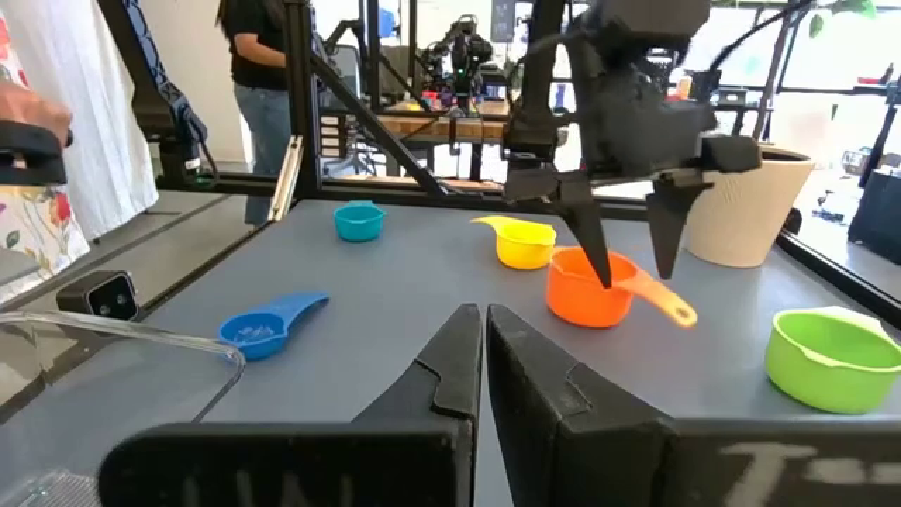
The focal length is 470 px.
1. If the green cup at (836, 340) were nudged slightly to the left in the image, would the gap between it and the large orange cup at (589, 304) in the photo shrink? Answer in JSON.
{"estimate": "yes"}
2. Suppose someone exchanges the positions of the green cup at (836, 340) and the large orange cup at (589, 304); where would the large orange cup at (589, 304) sit relative to the green cup at (836, 340) in the photo, left or right? Answer in JSON.
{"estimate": "right"}
